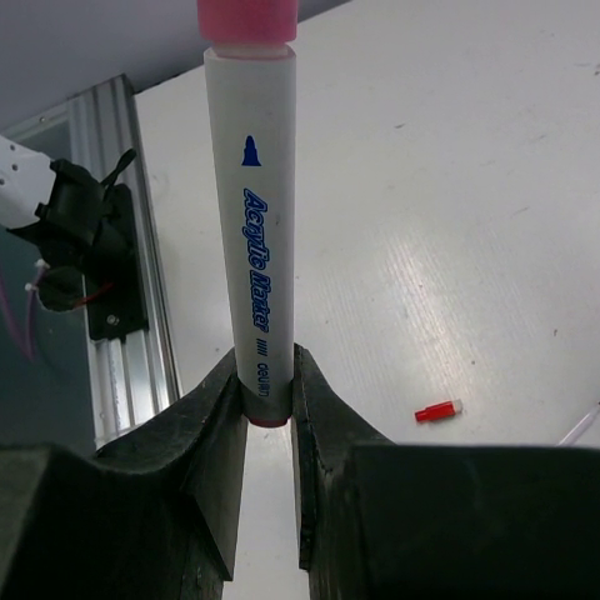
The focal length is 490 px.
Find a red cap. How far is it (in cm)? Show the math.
Pixel: (229, 21)
Endpoints: (199, 21), (296, 21)
Size in the image = 296 - 199 = 97 px
True size: about 1.3 cm
Distance from the camera = focal length * true size / size in the image = 490 * 1.3 / 97 = 6.6 cm
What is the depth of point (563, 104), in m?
0.511
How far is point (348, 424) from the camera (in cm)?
8.7
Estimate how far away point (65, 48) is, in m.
0.649
